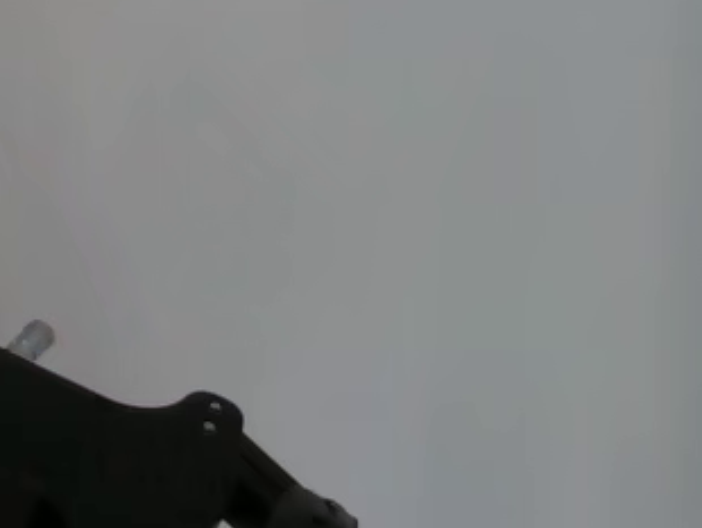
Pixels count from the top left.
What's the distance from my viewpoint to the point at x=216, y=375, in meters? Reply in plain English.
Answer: The z-distance from the camera to the point at x=216, y=375 is 0.788 m.
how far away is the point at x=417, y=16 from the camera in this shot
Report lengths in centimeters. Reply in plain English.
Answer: The depth of the point at x=417, y=16 is 62.1 cm.
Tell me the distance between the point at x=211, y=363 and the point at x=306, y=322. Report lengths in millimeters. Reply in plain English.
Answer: The point at x=211, y=363 and the point at x=306, y=322 sit about 98 mm from each other.
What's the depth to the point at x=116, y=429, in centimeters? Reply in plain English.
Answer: The estimated depth of the point at x=116, y=429 from the camera is 36.4 cm.
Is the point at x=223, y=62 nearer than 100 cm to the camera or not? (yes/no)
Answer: yes
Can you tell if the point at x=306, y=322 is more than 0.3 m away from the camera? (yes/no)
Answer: yes
